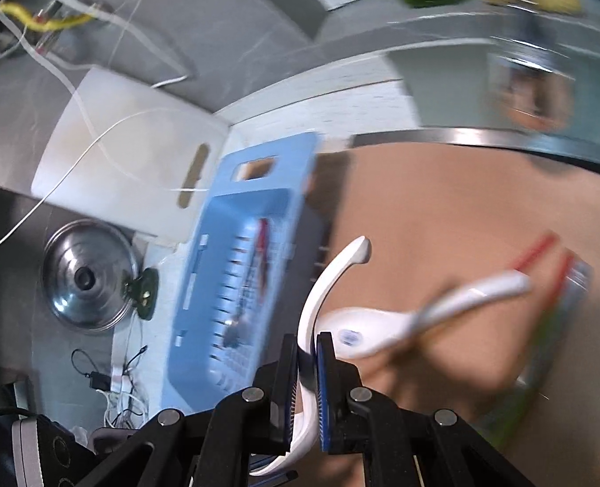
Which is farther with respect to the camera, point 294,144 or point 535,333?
point 294,144

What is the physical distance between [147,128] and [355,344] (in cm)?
51.3

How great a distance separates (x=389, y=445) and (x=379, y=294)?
0.17 meters

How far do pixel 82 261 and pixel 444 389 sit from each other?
30.09 inches

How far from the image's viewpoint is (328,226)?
28.5cm

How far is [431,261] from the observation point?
19.5 cm

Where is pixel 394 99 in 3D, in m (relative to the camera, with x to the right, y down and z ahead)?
(0.118, -0.187, 0.299)

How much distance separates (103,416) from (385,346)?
3.061 ft

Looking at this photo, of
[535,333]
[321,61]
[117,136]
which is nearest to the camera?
[535,333]

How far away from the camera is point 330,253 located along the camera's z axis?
0.889ft

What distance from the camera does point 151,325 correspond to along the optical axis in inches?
21.90

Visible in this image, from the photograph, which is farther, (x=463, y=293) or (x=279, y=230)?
(x=279, y=230)

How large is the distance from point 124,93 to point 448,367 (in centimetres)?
63.4

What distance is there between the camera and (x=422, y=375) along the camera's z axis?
0.17 m

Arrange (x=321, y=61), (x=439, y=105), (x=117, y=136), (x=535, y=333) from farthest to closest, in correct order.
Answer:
(x=117, y=136) > (x=321, y=61) > (x=439, y=105) > (x=535, y=333)

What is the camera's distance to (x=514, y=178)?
0.16 meters

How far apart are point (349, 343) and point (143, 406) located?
60.8 cm

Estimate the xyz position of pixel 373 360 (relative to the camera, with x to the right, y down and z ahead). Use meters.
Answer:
(0.059, 0.093, 0.200)

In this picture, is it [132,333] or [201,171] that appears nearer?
[201,171]

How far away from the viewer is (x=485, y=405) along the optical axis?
0.13m

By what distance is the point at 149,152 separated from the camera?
44.7 centimetres

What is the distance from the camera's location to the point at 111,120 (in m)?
0.39

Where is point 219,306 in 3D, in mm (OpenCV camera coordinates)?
(-115, 88, 369)
